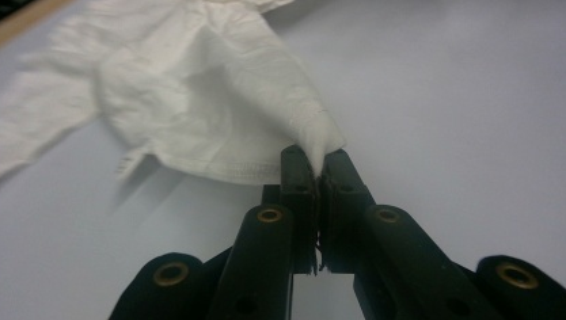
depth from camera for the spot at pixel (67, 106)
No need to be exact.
It's 25 centimetres away.
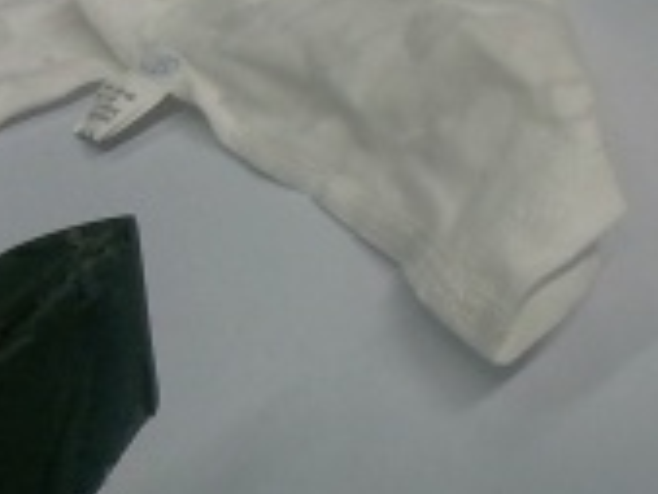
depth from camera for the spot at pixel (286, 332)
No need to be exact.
It's 19 centimetres away.
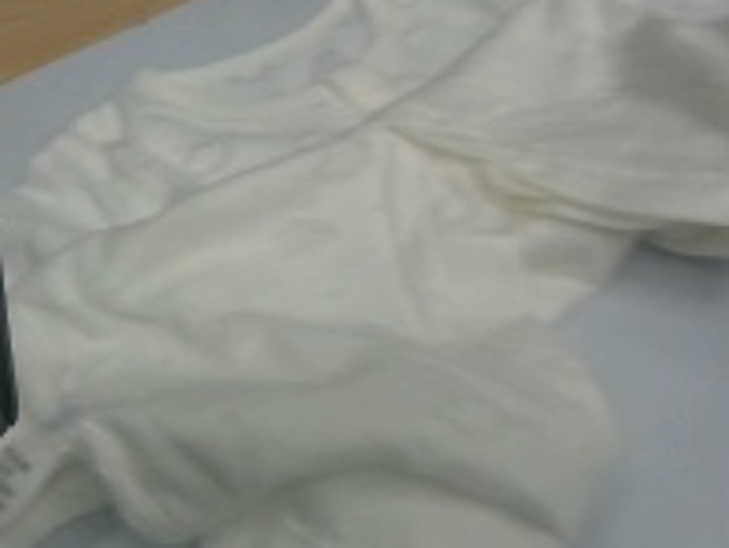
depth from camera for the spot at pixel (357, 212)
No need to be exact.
It's 25 centimetres away.
